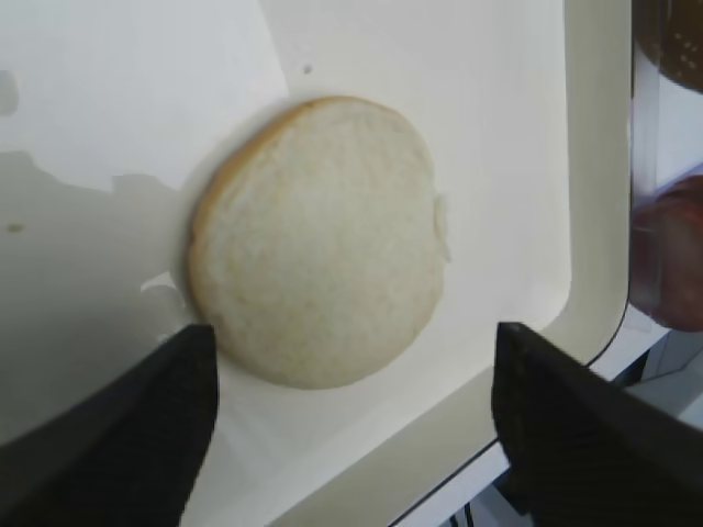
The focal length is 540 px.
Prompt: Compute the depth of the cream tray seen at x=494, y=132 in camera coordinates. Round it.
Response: The camera is 21 cm from the cream tray seen at x=494, y=132.

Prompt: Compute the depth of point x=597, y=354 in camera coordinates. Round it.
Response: The camera is 25 cm from point x=597, y=354.

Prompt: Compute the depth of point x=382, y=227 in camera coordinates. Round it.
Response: The camera is 17 cm from point x=382, y=227.

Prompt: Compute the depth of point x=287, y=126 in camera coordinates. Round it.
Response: The camera is 15 cm from point x=287, y=126.

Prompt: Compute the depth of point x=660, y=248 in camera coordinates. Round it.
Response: The camera is 25 cm from point x=660, y=248.

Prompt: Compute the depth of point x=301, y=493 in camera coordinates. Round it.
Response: The camera is 20 cm from point x=301, y=493.

